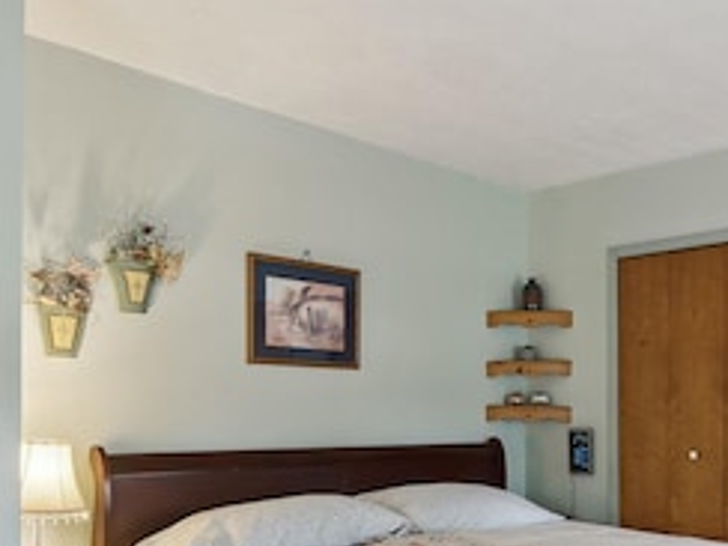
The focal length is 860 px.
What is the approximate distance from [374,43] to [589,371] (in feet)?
6.71

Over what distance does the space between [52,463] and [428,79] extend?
6.10 ft

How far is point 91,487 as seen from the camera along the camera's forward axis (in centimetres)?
320

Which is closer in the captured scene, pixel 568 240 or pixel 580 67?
pixel 580 67

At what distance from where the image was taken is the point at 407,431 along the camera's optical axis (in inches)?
162

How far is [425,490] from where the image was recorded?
12.2 ft

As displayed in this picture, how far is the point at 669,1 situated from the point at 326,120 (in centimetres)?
170

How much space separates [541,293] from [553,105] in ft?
4.30

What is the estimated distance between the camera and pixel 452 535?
3.41 meters

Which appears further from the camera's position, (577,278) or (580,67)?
(577,278)

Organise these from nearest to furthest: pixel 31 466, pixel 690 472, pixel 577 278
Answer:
pixel 31 466
pixel 690 472
pixel 577 278

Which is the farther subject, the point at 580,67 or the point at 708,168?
the point at 708,168

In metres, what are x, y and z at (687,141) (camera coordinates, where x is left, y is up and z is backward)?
(-1.46, 0.60, -3.79)

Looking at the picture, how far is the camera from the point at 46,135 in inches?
129

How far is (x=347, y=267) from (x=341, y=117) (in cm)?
64

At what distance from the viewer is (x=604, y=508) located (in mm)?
4140

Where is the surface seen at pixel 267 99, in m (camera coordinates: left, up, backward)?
(0.35, 0.66, -3.74)

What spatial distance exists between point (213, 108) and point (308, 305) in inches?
33.7

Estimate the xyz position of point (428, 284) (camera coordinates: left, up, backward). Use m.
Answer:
(-0.33, -0.07, -4.29)

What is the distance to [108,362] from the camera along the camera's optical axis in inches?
131

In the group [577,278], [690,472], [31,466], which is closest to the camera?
[31,466]

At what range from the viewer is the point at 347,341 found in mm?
3978

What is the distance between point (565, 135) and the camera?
386cm
